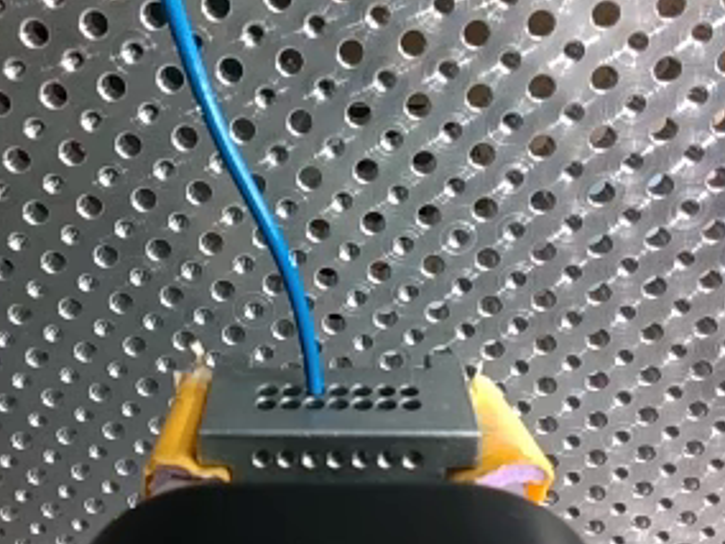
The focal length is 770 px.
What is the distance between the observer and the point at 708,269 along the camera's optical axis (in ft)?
0.950

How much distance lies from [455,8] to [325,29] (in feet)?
0.136

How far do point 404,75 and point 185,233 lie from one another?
0.096m

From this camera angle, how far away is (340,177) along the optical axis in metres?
0.270

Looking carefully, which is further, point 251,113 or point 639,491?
point 639,491

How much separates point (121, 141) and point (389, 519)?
8.52 inches

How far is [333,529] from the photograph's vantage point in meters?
0.078

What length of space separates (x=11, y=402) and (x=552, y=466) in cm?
23.1

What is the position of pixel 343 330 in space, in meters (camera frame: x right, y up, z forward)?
(-0.007, -0.023, 0.299)

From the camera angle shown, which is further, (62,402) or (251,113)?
(62,402)

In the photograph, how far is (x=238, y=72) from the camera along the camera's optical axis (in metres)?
0.257

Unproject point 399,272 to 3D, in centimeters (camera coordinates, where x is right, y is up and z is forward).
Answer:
(1.4, 0.0, 28.8)

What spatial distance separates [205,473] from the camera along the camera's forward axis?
0.110 m

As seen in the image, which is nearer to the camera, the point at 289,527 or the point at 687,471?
the point at 289,527

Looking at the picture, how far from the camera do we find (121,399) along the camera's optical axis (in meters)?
0.313

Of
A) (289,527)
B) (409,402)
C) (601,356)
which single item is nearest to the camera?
(289,527)

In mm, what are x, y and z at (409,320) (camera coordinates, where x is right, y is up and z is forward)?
(18, -19, 297)

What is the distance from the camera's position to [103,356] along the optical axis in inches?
11.93

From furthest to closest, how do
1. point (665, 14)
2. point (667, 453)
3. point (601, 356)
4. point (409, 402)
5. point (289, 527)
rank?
point (667, 453)
point (601, 356)
point (665, 14)
point (409, 402)
point (289, 527)

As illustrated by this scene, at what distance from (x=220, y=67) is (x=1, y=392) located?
16.4cm

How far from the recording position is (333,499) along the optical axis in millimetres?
82

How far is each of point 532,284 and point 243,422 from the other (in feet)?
0.650

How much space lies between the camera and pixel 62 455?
1.069 ft
